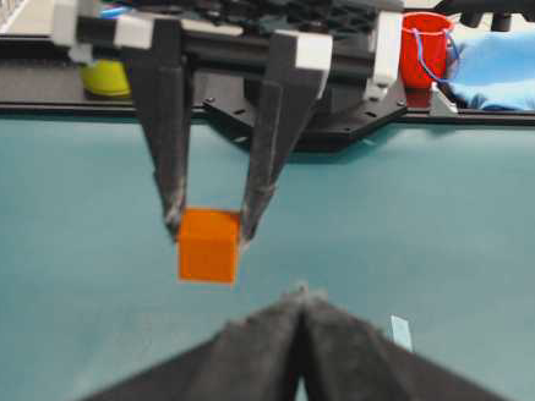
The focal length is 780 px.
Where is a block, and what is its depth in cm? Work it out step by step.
Position in the image: (208, 245)
Opposite edges: (205, 281), (210, 209)
Span in the image = sqrt((210 - 205)^2 + (281 - 209)^2) = 72 px
Actual span: about 2.6 cm
Depth = focal length * actual span / span in the image = 780 * 2.6 / 72 = 28.2 cm
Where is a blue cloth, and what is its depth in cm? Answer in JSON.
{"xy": [517, 67], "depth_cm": 87.7}
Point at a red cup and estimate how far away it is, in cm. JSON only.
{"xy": [425, 47], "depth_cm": 89.3}
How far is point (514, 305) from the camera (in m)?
0.582
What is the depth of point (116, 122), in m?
0.783
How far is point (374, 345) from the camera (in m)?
0.093
